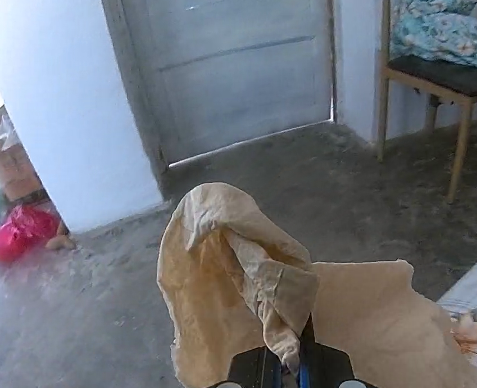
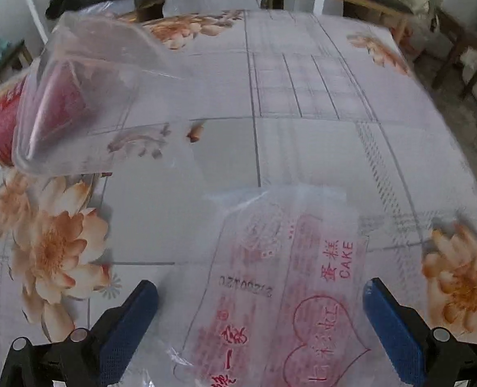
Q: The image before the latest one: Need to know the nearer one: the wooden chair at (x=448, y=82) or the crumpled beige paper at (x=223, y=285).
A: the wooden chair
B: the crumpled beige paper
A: B: the crumpled beige paper
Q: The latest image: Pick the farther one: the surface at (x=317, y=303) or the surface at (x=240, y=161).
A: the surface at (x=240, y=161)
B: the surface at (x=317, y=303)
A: A: the surface at (x=240, y=161)
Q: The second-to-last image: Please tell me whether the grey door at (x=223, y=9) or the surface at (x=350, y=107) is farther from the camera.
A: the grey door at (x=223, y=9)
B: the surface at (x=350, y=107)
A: B: the surface at (x=350, y=107)
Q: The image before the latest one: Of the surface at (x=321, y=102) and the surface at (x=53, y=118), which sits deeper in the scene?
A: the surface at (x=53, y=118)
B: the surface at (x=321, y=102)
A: B: the surface at (x=321, y=102)
